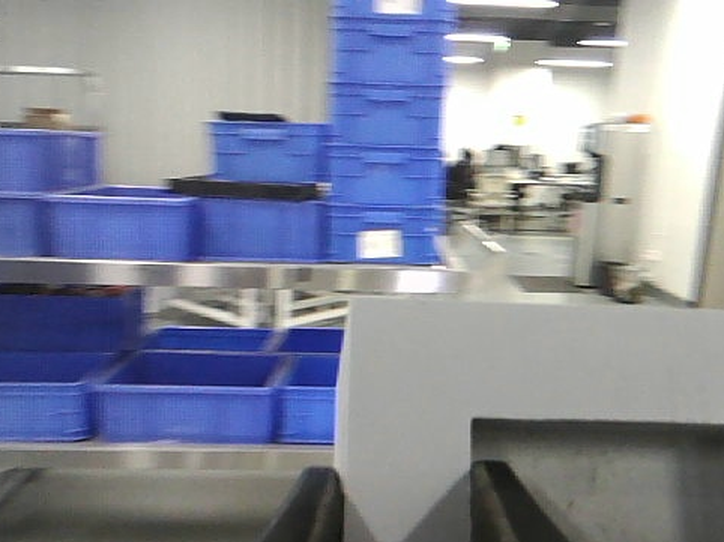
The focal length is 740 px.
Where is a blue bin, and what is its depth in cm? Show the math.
Pixel: (162, 397)
Edge pixels: (96, 395), (275, 399)
Size in the image = √((275 - 96)² + (399 - 395)²) = 179 px
Physical size ≈ 46.8 cm
Distance from the camera = focal length · physical size / size in the image = 740 · 46.8 / 179 = 193.5 cm
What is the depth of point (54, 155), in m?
1.961
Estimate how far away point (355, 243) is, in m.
2.033
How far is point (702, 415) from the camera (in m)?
0.168
